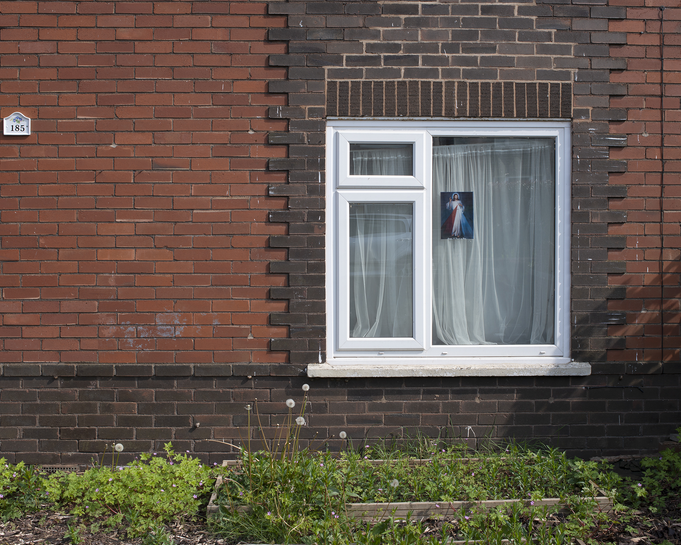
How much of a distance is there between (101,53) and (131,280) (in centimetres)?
176

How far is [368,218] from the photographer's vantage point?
13.2ft

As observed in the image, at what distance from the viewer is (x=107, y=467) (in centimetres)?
378

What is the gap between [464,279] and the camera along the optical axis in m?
4.10

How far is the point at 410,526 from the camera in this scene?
284cm

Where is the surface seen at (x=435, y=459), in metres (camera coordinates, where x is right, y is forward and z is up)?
(0.65, 3.49, -1.29)

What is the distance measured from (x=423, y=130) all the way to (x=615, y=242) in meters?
1.74

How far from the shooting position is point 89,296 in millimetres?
3928

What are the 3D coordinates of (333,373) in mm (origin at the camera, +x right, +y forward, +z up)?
(-54, 3850, -762)

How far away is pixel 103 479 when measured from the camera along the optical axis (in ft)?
10.7

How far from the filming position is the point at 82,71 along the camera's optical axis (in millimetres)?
3919

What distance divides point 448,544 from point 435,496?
0.50 m

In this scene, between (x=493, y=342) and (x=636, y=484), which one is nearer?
(x=636, y=484)

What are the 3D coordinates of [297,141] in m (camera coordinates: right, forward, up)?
(-0.33, 3.90, 1.01)

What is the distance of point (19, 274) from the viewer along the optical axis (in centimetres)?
393

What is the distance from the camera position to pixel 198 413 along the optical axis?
3.92 m

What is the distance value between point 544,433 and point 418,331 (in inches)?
49.4

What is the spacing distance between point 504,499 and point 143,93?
12.7 feet

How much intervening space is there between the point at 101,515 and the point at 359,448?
1.79 meters
